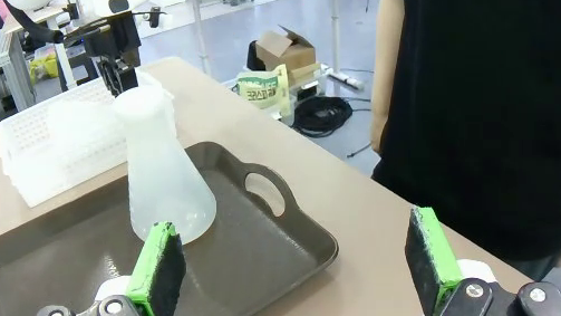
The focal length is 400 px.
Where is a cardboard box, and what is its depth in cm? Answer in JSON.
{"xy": [290, 49], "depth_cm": 227.5}
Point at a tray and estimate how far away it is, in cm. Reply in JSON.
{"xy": [55, 260], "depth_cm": 42.1}
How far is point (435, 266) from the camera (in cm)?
10.1
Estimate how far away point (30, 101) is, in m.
2.208
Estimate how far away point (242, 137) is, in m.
0.625
